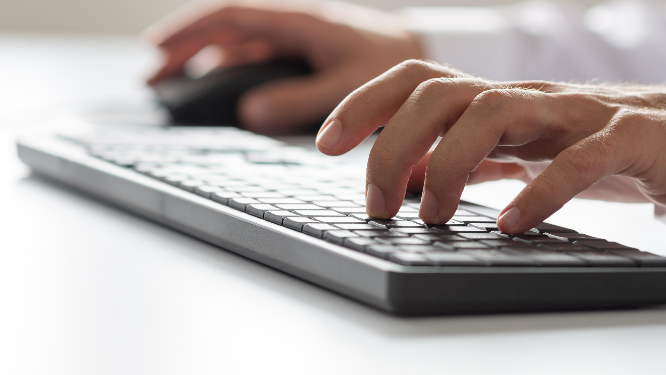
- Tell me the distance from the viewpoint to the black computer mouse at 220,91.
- Its depth is about 577mm.
